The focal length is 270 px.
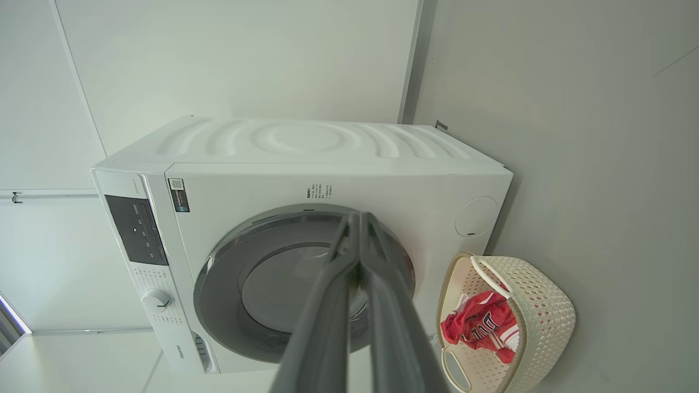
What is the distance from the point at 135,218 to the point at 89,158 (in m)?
0.619

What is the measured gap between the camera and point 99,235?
88.1 centimetres

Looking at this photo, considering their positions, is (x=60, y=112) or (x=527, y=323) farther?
(x=60, y=112)

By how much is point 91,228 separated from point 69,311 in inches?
18.42

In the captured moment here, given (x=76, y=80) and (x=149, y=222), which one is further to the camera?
(x=76, y=80)

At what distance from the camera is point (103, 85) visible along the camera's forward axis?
735 mm

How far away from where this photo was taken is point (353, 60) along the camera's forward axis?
845 mm

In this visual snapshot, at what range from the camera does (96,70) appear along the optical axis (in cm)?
71.8

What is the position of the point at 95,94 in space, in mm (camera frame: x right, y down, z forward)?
(-727, -289, 738)

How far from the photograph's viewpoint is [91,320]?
104.7cm

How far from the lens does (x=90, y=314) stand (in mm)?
1033

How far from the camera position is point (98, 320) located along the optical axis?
105.0 centimetres

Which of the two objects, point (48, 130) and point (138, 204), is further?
point (48, 130)

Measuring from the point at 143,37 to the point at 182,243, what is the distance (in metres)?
0.660

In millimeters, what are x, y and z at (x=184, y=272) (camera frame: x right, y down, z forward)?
(-275, 131, 444)

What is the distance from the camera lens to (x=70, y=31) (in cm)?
67.3

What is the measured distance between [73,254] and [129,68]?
2.253ft
